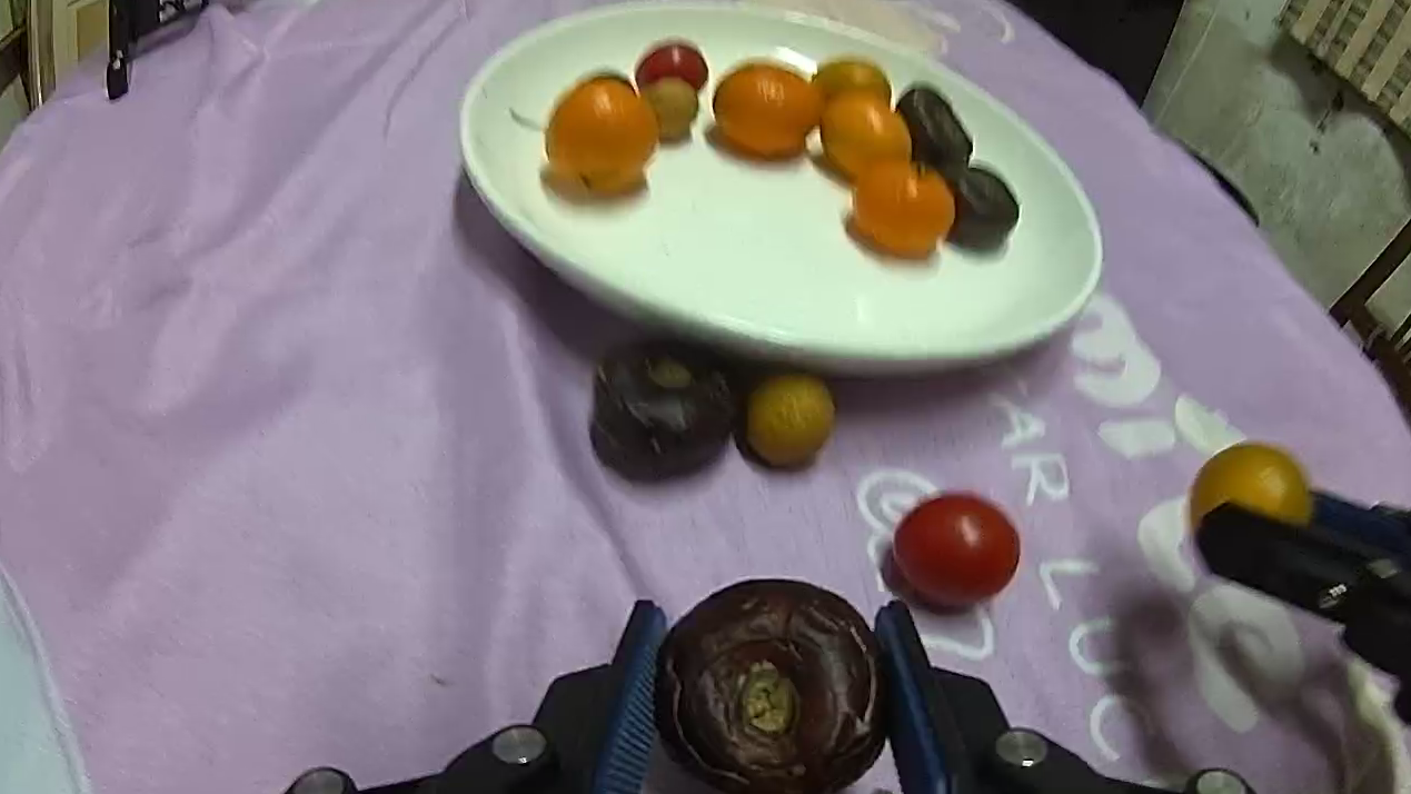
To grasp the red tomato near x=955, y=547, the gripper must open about 3 cm.
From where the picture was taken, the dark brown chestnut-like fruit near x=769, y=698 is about 10 cm away.
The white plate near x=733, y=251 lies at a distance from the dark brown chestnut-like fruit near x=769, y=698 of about 17 cm.
